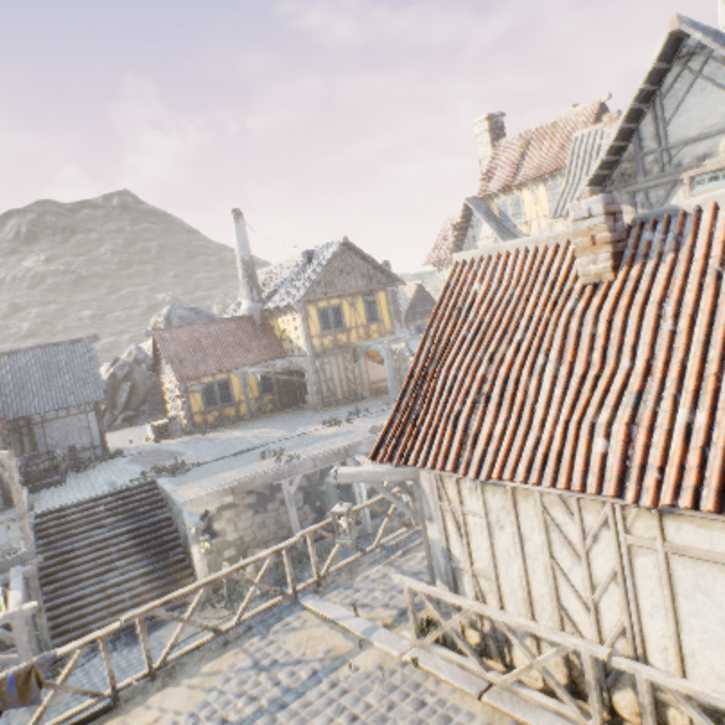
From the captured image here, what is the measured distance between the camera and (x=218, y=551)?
19.4 meters

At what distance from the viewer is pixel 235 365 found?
1246 inches

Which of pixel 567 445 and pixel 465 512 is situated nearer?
pixel 567 445

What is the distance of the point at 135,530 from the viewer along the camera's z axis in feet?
67.3

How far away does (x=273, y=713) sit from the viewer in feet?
27.3

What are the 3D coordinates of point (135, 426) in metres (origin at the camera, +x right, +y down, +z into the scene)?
(-14.82, 4.10, 36.53)

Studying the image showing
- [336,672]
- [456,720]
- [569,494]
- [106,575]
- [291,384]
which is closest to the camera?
[569,494]

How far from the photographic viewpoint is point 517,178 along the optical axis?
30.3 metres

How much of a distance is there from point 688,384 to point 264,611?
817cm

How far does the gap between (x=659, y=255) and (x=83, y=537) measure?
19736 mm

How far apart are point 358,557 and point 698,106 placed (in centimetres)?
1207

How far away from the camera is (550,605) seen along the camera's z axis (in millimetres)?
7588

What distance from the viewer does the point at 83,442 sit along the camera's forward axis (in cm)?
2755

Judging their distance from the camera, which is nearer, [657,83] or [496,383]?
[496,383]

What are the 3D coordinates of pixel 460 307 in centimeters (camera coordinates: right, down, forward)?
(166, -97, 1011)

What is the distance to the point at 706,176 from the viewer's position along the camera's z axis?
41.5 feet

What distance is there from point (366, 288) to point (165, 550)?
17836 mm

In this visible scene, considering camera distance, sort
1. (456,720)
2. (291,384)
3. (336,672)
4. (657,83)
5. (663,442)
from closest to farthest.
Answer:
1. (663,442)
2. (456,720)
3. (336,672)
4. (657,83)
5. (291,384)

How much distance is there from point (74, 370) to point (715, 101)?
2719 centimetres

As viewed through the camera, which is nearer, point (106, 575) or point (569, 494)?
point (569, 494)

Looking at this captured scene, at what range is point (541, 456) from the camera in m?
7.29

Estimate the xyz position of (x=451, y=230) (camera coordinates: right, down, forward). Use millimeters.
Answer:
(5741, -8787, 38149)

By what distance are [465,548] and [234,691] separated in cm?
421
